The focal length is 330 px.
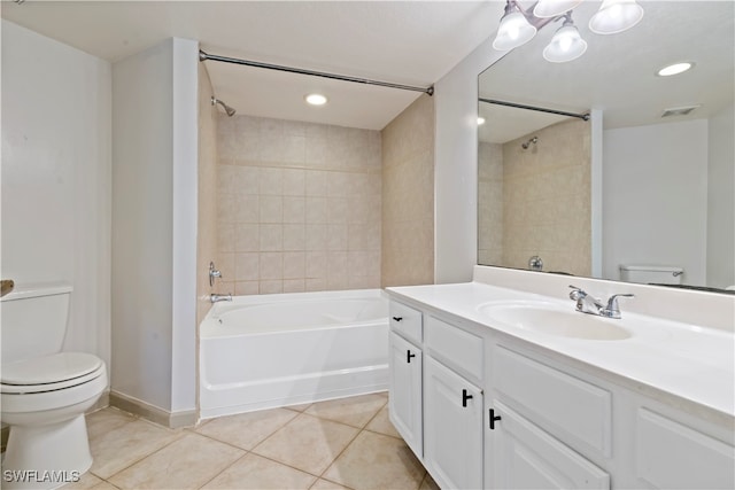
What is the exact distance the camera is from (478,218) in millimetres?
2012

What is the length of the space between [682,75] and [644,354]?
0.96 metres

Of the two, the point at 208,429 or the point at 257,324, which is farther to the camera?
the point at 257,324

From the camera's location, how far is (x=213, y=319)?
7.66ft

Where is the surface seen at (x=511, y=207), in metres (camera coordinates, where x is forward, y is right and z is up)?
(1.81, 0.78, 0.20)

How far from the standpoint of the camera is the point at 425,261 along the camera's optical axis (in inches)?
99.7

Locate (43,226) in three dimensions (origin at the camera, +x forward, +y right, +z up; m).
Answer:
(1.84, -1.78, 0.10)

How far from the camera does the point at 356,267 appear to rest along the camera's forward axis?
3387 mm

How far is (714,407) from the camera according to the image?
1.67ft

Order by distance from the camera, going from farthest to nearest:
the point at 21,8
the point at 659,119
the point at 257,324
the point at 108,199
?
the point at 257,324 > the point at 108,199 > the point at 21,8 > the point at 659,119

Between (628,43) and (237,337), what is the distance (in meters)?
2.32

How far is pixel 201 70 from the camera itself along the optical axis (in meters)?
2.04

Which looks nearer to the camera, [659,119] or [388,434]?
[659,119]

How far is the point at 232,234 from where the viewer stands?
2965 millimetres

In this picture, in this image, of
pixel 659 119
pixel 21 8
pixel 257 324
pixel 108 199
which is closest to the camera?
pixel 659 119

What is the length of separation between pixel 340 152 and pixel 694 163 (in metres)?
2.68

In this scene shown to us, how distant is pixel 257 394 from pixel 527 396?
5.59 feet

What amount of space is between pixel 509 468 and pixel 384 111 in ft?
8.79

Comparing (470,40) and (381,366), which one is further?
(381,366)

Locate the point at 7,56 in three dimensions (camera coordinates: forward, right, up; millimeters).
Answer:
(1696, -1824, 954)

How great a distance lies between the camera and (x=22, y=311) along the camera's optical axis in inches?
66.4

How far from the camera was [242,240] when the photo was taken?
300 cm

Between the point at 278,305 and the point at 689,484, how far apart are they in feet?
8.87
